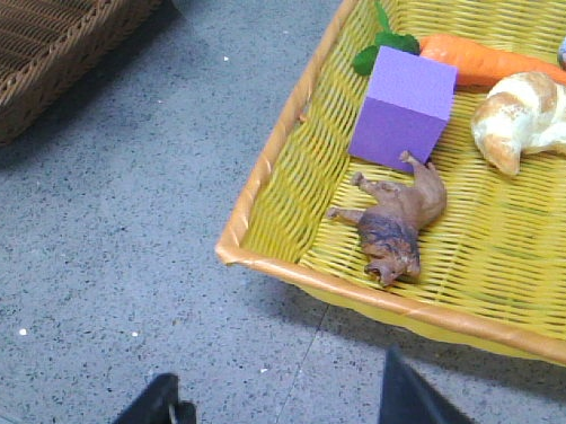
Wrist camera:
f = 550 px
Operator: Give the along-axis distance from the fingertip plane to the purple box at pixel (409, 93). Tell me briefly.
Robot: The approach depth from the fingertips to the purple box at pixel (409, 93) is about 31.2cm.
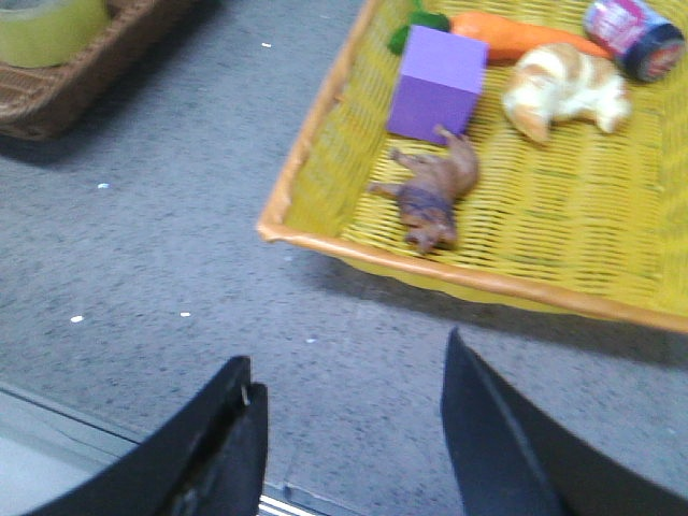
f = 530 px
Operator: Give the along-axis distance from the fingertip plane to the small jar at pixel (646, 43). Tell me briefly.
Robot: The approach depth from the fingertips to the small jar at pixel (646, 43) is about 36.5cm.
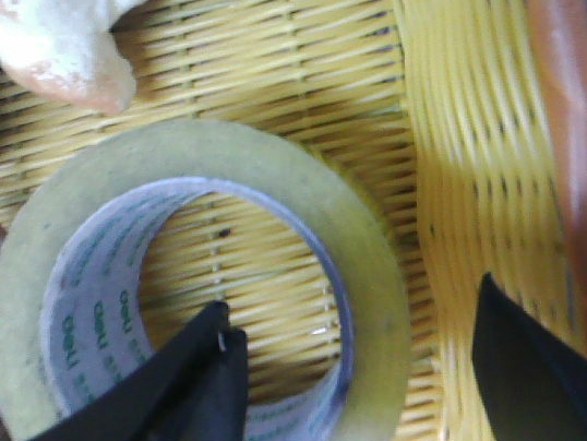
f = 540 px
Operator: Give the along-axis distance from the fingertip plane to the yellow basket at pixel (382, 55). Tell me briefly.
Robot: The approach depth from the fingertips to the yellow basket at pixel (382, 55) is about 8.9cm.
